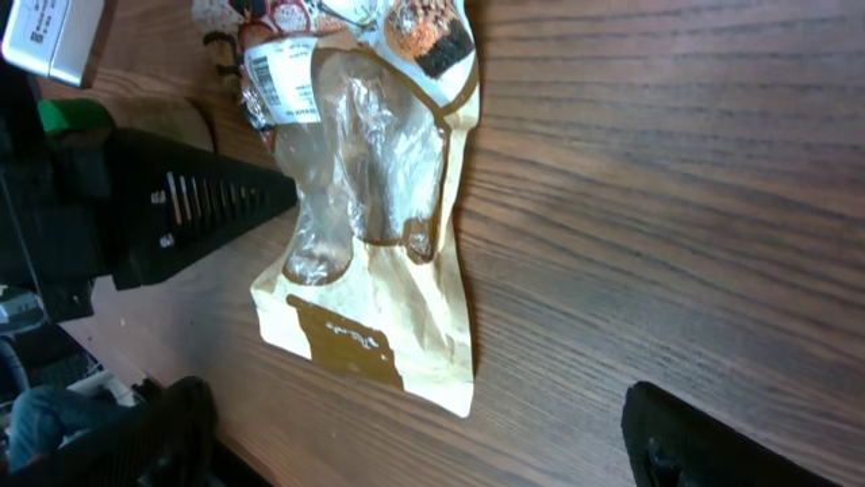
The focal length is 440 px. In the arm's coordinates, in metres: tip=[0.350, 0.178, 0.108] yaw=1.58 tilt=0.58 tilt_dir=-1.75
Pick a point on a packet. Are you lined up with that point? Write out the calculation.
Packet: at (346, 72)
Going straight down, the gripper lands at: (578, 251)
Gap right in the image ≈ -0.106 m
Gap up in the image ≈ 0.073 m
Image right, in the arm's axes = (cos(yaw), sin(yaw)) = (cos(1.58), sin(1.58)) = (-0.009, 1.000)
Image up, in the arm's axes = (-sin(yaw), cos(yaw)) = (-1.000, -0.009)
Move = gap right × image right + gap up × image up = -0.106 × (-0.009, 1.000) + 0.073 × (-1.000, -0.009) = (-0.072, -0.107) m
Goal = tip + move = (0.350, 0.178) + (-0.072, -0.107) = (0.278, 0.071) m
Length of the move = √((-0.072)² + (-0.107)²) = 0.129 m
Lined up (within 0.02 m)? 0.129 ≥ 0.02, so no
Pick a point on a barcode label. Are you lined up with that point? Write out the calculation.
Barcode label: at (277, 61)
Going straight down, the gripper lands at: (578, 251)
Gap right in the image ≈ -0.143 m
Gap up in the image ≈ 0.078 m
Image right, in the arm's axes = (cos(yaw), sin(yaw)) = (cos(1.58), sin(1.58)) = (-0.009, 1.000)
Image up, in the arm's axes = (-sin(yaw), cos(yaw)) = (-1.000, -0.009)
Move = gap right × image right + gap up × image up = -0.143 × (-0.009, 1.000) + 0.078 × (-1.000, -0.009) = (-0.077, -0.144) m
Goal = tip + move = (0.350, 0.178) + (-0.077, -0.144) = (0.273, 0.034) m
Length of the move = √((-0.077)² + (-0.144)²) = 0.163 m
Lined up (within 0.02 m)? 0.163 ≥ 0.02, so no
